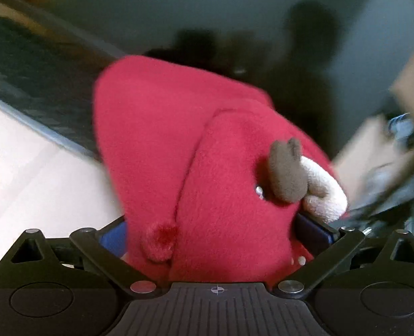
In the depth comparison of pixel [297, 31] and pixel [370, 183], the closer one is pixel [297, 31].
In the depth comparison of pixel [82, 142] and pixel [266, 71], the closer one is pixel [82, 142].
In the depth comparison of the dark woven mat at [15, 67] and pixel [94, 15], the closer one is the dark woven mat at [15, 67].
In the depth comparison of pixel [42, 10] and pixel [348, 161], the closer one is pixel [42, 10].
The real-world distance between the dark woven mat at [15, 67] and pixel [42, 10] is approximately 119 millimetres.
A straight line from pixel [348, 161] to pixel [82, 142] would be 644 millimetres long.
